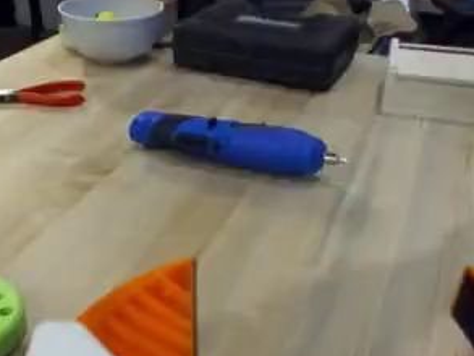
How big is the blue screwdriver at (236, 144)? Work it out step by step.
Real span ≈ 23.0 cm
Edges: (129, 130), (345, 159)
Span in pixels = √((345 − 129)² + (159 − 130)²) = 218 px
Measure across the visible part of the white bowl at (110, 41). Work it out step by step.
Real span ≈ 13.9 cm
Edges: (62, 28), (160, 28)
Span in pixels = 160 − 62 = 98 px
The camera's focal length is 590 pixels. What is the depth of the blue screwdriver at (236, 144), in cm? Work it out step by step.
Depth = focal length × real span / span in pixels = 590 × 23.0 / 218 = 62.2 cm
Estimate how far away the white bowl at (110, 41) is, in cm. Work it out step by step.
Depth = focal length × real span / span in pixels = 590 × 13.9 / 98 = 83.7 cm
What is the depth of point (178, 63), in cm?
84.9
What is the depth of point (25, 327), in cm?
40.7
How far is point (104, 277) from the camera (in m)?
0.459
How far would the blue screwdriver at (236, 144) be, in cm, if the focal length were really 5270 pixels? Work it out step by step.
Depth = focal length × real span / span in pixels = 5270 × 23.0 / 218 = 556.0 cm
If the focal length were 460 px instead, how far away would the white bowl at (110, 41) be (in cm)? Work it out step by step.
Depth = focal length × real span / span in pixels = 460 × 13.9 / 98 = 65.2 cm
